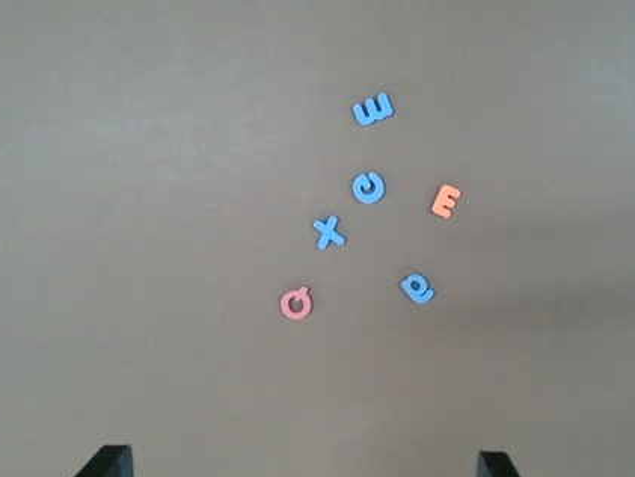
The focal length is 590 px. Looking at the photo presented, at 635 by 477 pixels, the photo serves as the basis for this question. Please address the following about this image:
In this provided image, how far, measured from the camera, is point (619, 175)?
607mm

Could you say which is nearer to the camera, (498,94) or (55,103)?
(498,94)

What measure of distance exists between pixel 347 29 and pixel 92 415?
1.720 ft

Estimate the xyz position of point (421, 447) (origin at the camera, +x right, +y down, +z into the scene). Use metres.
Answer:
(0.120, 0.241, 0.661)

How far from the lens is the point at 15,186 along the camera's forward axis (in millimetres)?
664

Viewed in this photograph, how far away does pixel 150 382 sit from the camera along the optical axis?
67.9 cm

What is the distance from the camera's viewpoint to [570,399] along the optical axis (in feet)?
2.10

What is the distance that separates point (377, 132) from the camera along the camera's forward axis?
0.62m

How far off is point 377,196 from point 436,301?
0.13 metres

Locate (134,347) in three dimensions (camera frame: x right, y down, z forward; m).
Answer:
(-0.209, 0.126, 0.675)

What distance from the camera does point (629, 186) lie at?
60.7 cm

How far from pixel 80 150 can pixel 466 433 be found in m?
0.54

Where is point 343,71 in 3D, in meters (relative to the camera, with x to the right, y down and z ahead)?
(0.027, -0.175, 0.619)

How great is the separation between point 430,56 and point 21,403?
611 millimetres

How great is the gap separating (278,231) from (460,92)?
0.24m

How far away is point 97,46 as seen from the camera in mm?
637

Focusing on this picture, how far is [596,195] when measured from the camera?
611 mm

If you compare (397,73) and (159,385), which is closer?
(397,73)

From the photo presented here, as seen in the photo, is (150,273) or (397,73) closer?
(397,73)

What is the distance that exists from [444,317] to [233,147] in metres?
0.30

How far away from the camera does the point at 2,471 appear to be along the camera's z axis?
2.327ft
